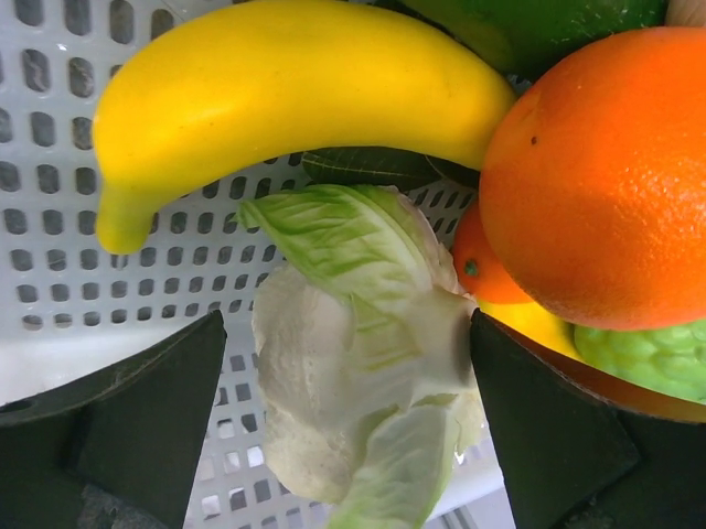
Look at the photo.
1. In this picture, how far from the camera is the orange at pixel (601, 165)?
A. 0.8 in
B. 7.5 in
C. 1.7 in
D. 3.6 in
D
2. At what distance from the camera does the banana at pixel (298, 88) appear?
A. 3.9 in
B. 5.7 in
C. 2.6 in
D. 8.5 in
A
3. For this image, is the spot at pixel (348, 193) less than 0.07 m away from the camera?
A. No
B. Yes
A
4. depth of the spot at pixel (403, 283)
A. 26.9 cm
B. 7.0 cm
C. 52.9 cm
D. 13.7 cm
D
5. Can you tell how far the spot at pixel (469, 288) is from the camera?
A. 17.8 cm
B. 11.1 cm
A
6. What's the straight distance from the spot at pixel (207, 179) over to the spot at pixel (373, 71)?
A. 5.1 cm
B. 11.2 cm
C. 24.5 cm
A
